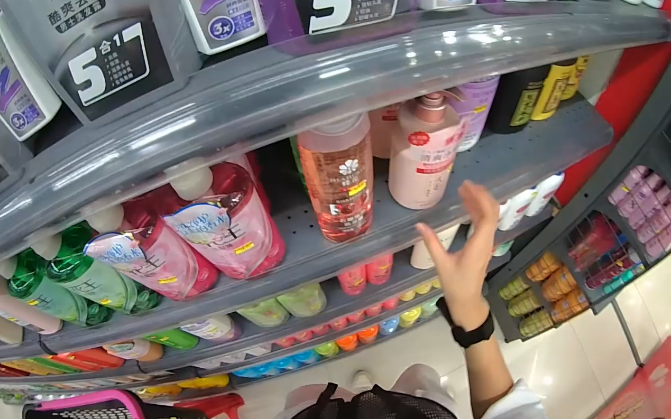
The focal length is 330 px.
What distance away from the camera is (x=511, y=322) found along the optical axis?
4.077 feet

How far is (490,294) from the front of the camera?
130.3 centimetres

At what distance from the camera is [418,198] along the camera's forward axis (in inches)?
16.08

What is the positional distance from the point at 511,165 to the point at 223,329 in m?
0.626

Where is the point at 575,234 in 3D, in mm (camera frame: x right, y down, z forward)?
(661, 82, 718)

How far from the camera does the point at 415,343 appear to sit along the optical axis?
1.199m

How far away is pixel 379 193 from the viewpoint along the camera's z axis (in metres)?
0.455

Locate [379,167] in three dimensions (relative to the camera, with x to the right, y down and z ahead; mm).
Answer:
(64, -61, 463)

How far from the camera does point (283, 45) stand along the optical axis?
167 millimetres

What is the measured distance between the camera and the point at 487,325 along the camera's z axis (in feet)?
1.166

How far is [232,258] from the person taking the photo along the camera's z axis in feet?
1.124

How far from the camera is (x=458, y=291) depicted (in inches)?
13.98

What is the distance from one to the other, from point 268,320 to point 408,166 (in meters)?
0.455

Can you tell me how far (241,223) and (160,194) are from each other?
0.303ft

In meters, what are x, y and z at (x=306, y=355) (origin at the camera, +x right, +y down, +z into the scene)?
(-0.108, 0.532, 1.089)

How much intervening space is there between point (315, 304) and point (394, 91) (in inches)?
21.44

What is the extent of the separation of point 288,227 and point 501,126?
0.375m
